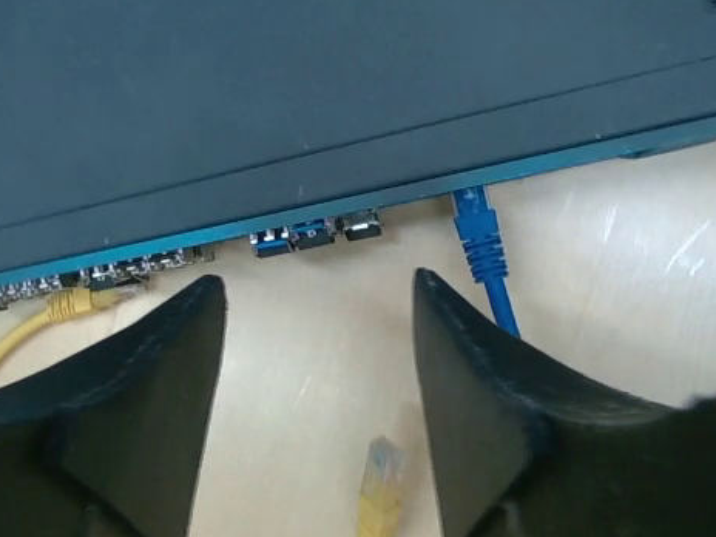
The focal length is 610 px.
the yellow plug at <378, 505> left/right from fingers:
20 mm to the right
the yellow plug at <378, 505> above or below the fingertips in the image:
below
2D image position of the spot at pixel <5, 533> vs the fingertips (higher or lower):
lower
